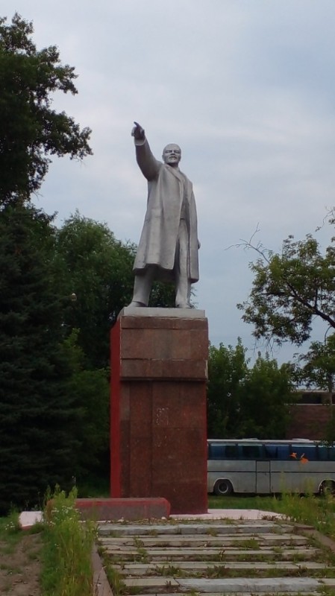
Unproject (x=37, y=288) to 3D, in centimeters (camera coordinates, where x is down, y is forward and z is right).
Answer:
(-17, 1664, -242)

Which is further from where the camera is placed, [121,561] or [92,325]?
[92,325]

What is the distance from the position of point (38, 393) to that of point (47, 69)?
9.27m

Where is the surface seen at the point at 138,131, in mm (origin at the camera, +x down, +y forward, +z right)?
(-1924, 10281, -336)

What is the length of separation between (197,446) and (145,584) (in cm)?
405

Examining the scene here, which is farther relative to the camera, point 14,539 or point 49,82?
point 49,82

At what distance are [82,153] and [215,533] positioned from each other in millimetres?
16564

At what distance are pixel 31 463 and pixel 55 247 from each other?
11942 mm

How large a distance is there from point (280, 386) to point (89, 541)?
85.8ft

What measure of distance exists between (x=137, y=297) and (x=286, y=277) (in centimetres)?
924

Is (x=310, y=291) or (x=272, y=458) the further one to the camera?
(x=272, y=458)

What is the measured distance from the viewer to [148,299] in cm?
1073

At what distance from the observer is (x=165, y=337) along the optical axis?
33.0 ft

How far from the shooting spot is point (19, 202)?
1806 cm

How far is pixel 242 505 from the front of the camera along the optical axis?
36.3 feet

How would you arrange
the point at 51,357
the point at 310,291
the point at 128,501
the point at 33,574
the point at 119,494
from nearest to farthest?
the point at 33,574 → the point at 128,501 → the point at 119,494 → the point at 51,357 → the point at 310,291

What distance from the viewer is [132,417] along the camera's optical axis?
392 inches

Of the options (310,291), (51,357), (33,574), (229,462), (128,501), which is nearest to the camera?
(33,574)

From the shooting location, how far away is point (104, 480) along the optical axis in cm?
2495

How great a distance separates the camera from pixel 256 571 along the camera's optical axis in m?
6.43

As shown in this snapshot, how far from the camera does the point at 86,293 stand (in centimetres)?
2703

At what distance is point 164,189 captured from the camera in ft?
35.6

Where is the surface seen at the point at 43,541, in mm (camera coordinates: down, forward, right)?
(1969, 7180, -998)
